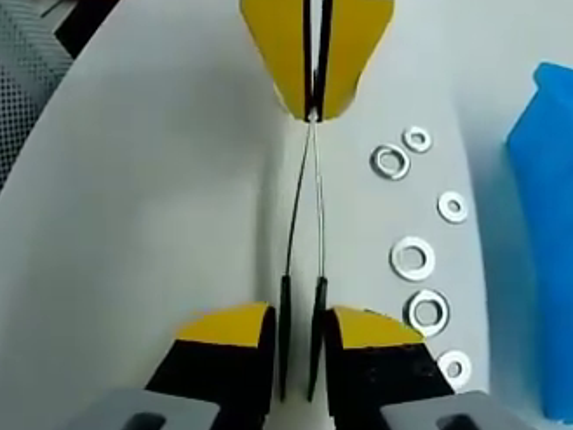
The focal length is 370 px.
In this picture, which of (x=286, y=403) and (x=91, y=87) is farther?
(x=91, y=87)

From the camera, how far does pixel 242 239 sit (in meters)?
0.149

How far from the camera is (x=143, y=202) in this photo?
0.153 metres

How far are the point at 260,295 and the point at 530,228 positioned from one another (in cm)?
12.9

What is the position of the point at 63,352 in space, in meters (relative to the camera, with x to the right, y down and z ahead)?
(-0.088, 0.059, 0.120)

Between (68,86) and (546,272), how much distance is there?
27.0cm

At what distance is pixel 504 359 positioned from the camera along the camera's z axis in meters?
0.127

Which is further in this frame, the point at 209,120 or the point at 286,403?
the point at 209,120

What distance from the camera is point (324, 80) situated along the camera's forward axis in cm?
11.7

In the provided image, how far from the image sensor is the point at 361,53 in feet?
0.356

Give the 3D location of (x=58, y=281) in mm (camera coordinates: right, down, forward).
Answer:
(-96, 33, 134)

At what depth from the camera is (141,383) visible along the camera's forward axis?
120 mm

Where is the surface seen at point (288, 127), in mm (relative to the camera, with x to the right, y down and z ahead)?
(1, -42, 176)

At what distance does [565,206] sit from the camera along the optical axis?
0.123 meters

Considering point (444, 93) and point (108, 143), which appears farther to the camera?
point (444, 93)

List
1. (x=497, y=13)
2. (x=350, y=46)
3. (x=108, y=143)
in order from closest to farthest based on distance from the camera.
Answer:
(x=350, y=46), (x=108, y=143), (x=497, y=13)

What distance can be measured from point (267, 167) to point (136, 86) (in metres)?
0.092

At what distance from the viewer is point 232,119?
0.580 ft

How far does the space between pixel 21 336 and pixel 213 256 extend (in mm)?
94

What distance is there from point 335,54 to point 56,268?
141 mm

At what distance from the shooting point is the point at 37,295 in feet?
0.424

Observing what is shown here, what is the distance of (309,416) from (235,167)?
0.358 feet

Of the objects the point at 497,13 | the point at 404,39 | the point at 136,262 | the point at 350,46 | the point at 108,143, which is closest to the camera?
the point at 350,46
